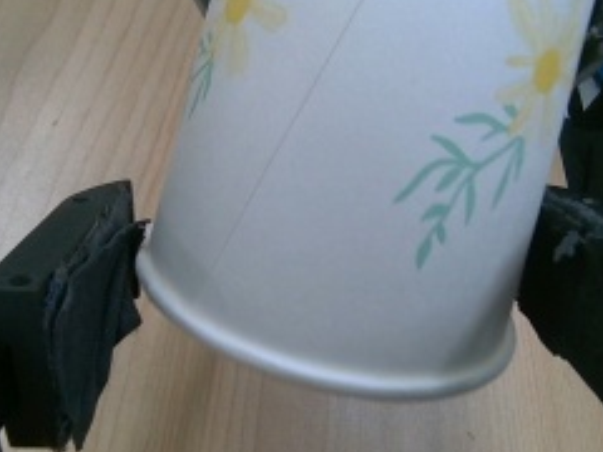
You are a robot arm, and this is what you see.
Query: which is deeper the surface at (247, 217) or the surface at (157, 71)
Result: surface at (157, 71)
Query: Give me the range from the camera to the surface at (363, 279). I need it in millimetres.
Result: 68
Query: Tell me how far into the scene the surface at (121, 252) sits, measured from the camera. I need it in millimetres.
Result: 83
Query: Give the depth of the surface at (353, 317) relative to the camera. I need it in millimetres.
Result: 69
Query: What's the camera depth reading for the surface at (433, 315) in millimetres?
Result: 71
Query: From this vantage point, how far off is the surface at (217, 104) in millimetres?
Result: 72
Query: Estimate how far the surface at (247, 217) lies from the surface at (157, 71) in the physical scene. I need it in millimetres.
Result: 160
